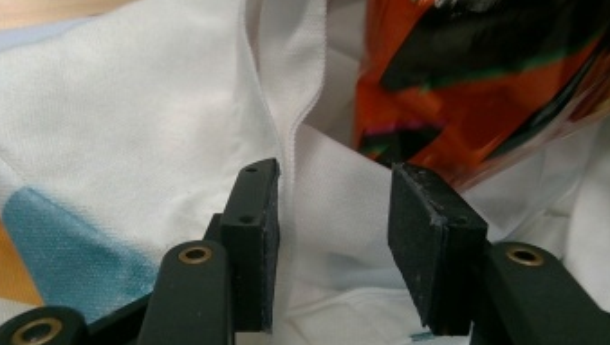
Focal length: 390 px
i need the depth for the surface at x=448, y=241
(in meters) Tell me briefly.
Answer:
Relative to the camera, the surface at x=448, y=241 sits at a depth of 0.073 meters.
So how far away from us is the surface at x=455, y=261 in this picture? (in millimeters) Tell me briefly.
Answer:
Looking through the camera, the surface at x=455, y=261 is about 73 millimeters away.
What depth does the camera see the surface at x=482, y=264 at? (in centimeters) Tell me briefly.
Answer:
The camera is separated from the surface at x=482, y=264 by 7.1 centimeters.
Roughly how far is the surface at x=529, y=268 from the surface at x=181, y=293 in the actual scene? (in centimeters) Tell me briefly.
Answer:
Measured in 3D, the distance from the surface at x=529, y=268 to the surface at x=181, y=293 is 5.8 centimeters.
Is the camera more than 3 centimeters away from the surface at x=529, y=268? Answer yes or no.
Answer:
Yes
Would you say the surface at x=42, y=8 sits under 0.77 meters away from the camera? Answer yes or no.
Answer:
Yes
